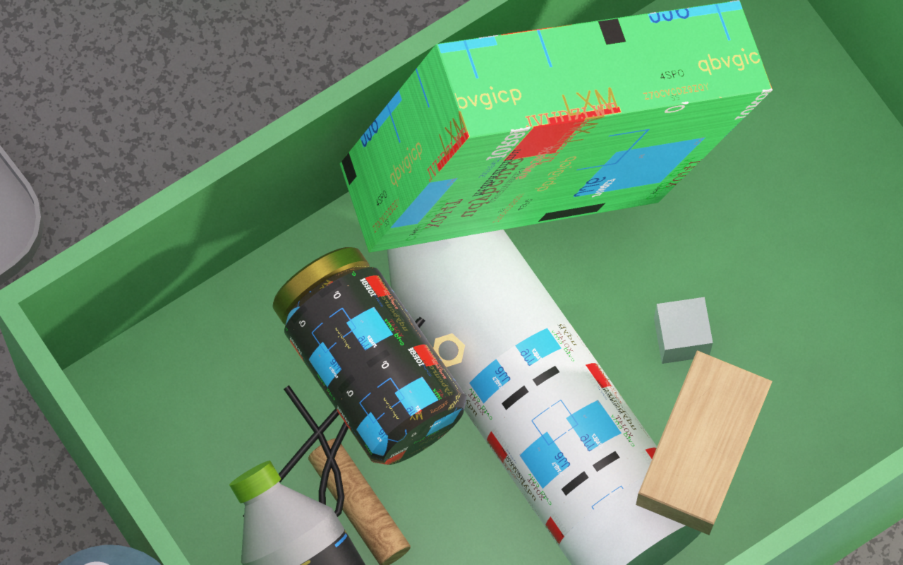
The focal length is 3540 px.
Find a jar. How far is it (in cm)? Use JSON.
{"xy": [369, 356], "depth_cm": 218.8}
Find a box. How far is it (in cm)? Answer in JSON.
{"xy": [552, 123], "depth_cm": 211.6}
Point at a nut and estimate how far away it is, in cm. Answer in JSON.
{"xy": [458, 345], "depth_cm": 224.3}
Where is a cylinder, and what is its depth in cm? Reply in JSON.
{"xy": [363, 508], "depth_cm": 227.7}
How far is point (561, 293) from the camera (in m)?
2.347
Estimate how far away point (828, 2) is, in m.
2.377
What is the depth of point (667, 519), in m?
2.212
